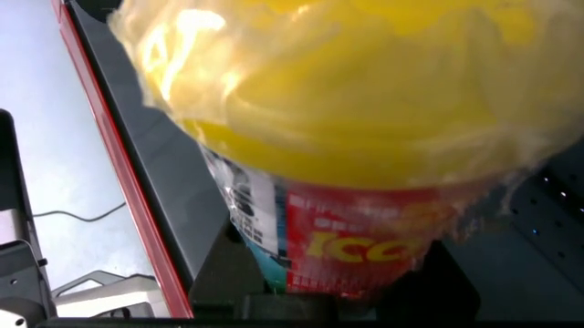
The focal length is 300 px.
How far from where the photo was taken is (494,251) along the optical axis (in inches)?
11.43

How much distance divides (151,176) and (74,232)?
1.070 metres

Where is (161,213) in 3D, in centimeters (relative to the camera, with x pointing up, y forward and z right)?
(-4.5, 26.2, -11.3)

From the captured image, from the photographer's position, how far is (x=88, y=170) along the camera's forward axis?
46.89 inches

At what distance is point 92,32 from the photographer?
38.4cm

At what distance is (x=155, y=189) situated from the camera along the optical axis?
0.900ft

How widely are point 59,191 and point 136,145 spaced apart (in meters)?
1.116

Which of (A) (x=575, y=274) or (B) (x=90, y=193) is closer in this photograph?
(A) (x=575, y=274)

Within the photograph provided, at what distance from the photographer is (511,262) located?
287 mm

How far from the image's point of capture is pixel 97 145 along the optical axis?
1.249m

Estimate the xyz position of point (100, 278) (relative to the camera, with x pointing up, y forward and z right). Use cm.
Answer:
(-40.0, 102.1, -64.7)

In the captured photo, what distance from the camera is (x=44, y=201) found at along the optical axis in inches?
43.84

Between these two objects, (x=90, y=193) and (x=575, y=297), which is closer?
(x=575, y=297)

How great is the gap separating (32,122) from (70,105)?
156mm

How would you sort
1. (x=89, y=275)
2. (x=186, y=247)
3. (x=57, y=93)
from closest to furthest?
(x=186, y=247) → (x=89, y=275) → (x=57, y=93)

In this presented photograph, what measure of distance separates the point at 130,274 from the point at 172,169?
952 millimetres

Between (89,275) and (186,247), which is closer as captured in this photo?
(186,247)

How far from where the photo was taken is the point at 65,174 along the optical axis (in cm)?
117.1

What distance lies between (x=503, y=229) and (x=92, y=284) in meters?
1.173

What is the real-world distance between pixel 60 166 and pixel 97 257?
1.358 feet

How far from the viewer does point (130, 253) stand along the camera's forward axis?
3.519 ft

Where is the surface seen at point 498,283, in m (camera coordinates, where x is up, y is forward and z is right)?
(-0.113, 0.273, 0.195)

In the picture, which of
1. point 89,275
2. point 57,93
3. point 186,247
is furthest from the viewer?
point 57,93
